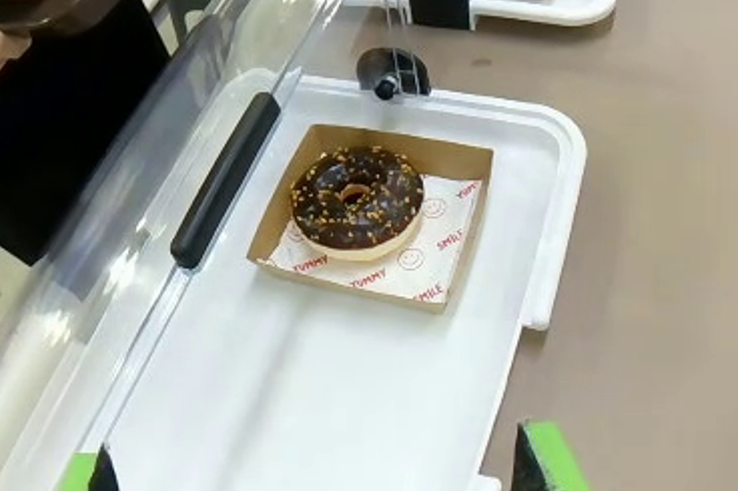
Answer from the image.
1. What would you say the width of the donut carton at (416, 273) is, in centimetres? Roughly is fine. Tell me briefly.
Just about 15 centimeters.
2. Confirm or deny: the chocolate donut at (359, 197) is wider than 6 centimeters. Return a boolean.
true
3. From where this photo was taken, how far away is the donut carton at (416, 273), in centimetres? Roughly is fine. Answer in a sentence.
The depth is 48 centimeters.
